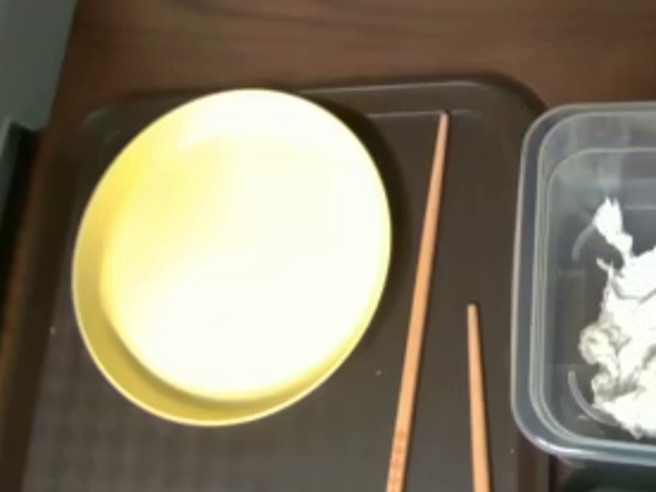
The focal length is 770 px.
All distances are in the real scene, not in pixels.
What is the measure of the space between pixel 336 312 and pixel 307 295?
19 mm

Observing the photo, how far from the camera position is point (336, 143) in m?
0.43

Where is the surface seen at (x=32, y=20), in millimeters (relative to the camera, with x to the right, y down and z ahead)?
(-189, -145, 495)

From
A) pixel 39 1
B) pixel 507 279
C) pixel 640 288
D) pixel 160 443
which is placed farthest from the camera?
pixel 39 1

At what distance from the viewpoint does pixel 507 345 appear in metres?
0.38

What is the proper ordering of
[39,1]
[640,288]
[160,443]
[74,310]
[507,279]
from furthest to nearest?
1. [39,1]
2. [74,310]
3. [160,443]
4. [507,279]
5. [640,288]

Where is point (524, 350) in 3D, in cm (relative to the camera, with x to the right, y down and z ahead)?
(7.1, 3.8, 27.9)

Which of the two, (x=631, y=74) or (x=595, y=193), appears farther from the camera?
(x=631, y=74)

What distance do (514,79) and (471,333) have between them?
14.2 cm

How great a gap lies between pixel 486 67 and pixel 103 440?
29.5 cm

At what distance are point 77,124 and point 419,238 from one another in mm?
241

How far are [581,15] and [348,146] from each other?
14.7cm

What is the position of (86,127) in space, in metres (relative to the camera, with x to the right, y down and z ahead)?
(-0.153, -0.076, 0.495)

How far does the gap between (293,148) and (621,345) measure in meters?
0.20

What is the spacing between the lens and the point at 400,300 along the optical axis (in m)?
0.40

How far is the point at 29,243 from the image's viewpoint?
0.49 metres

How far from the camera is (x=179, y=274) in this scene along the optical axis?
1.446ft

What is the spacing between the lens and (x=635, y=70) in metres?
0.40

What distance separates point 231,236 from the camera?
1.435 ft

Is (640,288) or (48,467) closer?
(640,288)

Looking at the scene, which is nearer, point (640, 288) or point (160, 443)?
point (640, 288)

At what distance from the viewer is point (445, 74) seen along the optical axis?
1.404 ft

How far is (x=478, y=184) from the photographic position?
1.325 ft
